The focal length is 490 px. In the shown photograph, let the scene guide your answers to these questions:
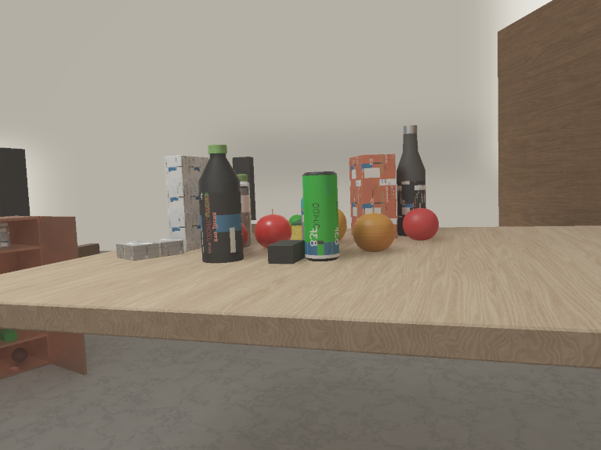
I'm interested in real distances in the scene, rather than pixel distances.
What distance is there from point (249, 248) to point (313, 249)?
22.4 centimetres

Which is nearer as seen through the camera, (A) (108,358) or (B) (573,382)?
(B) (573,382)

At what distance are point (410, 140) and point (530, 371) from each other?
1412mm

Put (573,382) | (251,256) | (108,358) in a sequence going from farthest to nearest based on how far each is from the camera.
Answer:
1. (108,358)
2. (573,382)
3. (251,256)

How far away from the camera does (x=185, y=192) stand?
35.99 inches

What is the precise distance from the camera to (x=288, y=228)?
2.926ft

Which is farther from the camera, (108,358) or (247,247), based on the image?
(108,358)

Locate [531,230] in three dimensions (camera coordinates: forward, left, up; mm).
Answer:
(1053, -494, -12)

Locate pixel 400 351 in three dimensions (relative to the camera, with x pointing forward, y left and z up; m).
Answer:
(0.410, -0.083, -0.106)

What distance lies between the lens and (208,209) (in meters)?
0.76

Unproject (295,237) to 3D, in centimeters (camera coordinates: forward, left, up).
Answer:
(102.4, 1.2, -2.6)

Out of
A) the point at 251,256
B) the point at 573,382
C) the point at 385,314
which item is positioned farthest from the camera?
the point at 573,382

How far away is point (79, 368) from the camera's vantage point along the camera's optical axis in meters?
2.14

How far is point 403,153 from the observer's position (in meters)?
1.04

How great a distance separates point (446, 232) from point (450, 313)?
69.2 cm

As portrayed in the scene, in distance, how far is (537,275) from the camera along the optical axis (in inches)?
22.65

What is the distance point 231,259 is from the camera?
76.5cm

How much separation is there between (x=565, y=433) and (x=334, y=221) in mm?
1249

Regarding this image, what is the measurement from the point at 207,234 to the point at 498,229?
2.206 ft

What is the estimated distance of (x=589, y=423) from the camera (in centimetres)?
154.9

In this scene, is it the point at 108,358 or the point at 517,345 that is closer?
the point at 517,345

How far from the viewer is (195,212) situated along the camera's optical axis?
37.12 inches

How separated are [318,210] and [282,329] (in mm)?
312
